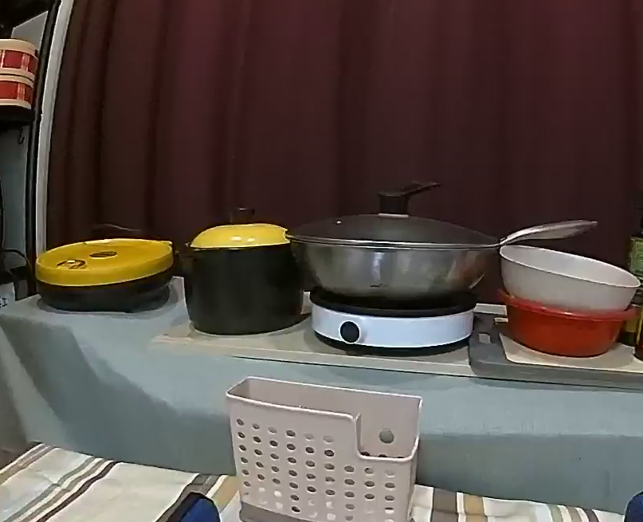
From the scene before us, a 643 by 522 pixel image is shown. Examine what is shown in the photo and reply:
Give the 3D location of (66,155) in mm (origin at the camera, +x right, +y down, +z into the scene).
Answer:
(-721, -323, 1229)

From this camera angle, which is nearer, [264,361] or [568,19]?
[264,361]

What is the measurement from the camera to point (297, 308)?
33.23 inches

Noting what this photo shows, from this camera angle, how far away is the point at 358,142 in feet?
3.673

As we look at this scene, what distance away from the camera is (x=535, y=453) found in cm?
50.9

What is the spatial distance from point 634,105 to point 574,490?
84.8 cm

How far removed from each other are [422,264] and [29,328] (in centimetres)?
69.9

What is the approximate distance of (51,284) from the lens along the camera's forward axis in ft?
2.665

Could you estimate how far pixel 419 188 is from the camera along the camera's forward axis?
2.579 feet

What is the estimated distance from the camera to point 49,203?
1.220m

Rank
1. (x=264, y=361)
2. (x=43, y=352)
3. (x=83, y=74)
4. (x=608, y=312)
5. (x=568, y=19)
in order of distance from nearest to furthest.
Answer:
(x=608, y=312) → (x=264, y=361) → (x=43, y=352) → (x=568, y=19) → (x=83, y=74)

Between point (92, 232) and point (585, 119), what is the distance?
126.5 centimetres

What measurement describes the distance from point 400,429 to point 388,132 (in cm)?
76.1

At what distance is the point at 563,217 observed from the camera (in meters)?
0.979

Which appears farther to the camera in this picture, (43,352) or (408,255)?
(43,352)

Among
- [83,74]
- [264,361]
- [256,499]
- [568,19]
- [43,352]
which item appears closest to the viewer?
[256,499]

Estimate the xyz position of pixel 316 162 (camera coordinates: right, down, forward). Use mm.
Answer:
(-17, -231, 1137)

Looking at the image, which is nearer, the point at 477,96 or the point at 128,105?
the point at 477,96

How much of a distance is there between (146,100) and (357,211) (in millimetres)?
661

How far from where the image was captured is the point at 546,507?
463 millimetres

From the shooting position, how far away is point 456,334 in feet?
2.200

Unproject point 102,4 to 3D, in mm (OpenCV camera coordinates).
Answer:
(-659, -759, 1179)

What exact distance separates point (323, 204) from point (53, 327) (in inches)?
25.46
